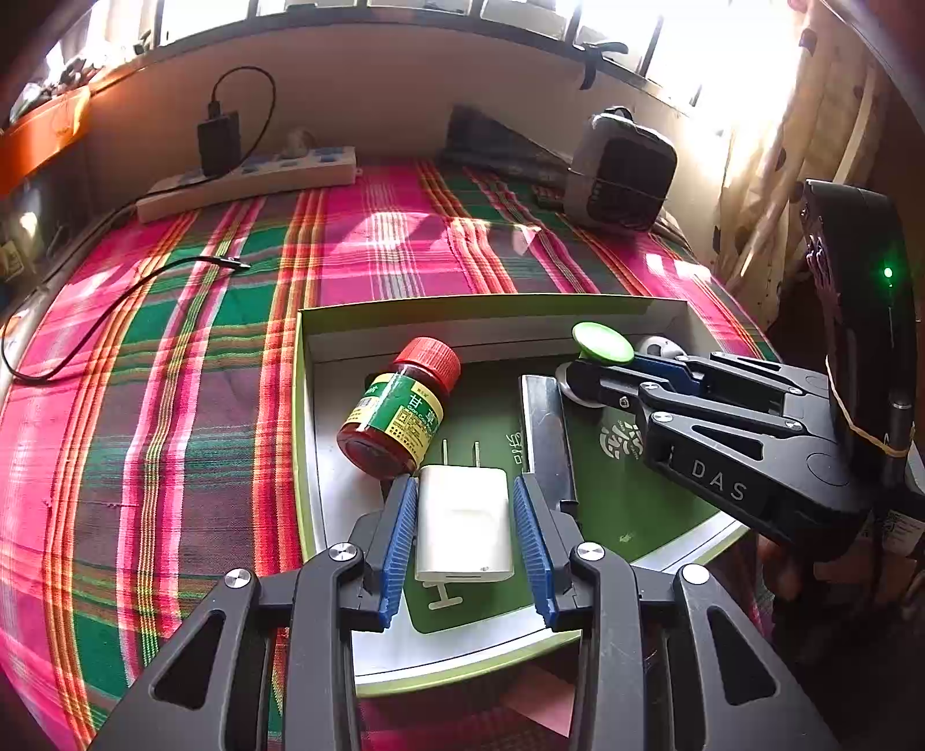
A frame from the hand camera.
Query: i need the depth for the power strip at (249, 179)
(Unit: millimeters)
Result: 263 millimeters
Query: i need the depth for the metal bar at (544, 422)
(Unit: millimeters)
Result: 158 millimeters
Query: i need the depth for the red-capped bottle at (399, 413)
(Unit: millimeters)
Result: 123 millimeters
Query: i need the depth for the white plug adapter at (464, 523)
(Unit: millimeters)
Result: 115 millimeters
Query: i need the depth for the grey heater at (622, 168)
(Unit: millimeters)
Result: 275 millimeters
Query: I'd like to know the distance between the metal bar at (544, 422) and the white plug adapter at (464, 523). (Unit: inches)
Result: 2.5 inches
